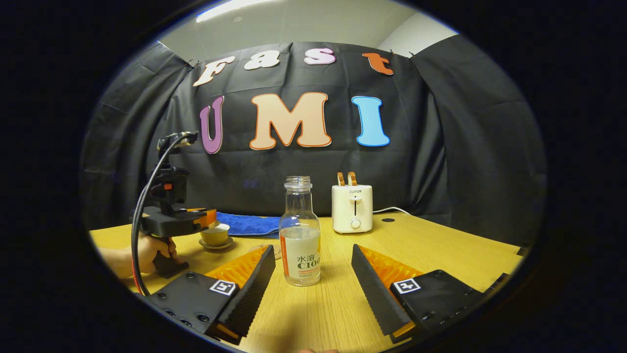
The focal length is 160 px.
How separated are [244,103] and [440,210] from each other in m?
1.253

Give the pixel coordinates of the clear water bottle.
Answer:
[300, 240]

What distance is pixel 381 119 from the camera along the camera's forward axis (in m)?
0.669

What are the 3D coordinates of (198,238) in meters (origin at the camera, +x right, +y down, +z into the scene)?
(-0.363, 0.205, 0.358)

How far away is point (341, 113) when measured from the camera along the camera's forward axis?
666 mm

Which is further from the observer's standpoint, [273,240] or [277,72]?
[277,72]

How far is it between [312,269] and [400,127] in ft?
2.597

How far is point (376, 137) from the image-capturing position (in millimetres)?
671

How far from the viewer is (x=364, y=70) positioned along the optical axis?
26.20 inches

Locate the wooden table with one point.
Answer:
[441,245]

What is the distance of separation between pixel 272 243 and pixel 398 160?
671 millimetres

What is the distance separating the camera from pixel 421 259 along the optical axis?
0.787ft

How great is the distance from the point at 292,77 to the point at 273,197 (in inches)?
28.09

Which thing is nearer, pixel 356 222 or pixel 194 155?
pixel 356 222

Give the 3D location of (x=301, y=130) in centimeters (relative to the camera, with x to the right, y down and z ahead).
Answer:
(-6.1, -25.4, 66.4)

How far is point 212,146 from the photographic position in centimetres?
64.0

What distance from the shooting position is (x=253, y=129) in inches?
25.94

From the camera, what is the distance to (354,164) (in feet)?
2.224

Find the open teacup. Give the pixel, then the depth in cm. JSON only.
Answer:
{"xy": [216, 236], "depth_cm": 29.7}

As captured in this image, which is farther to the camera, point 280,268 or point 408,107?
point 408,107
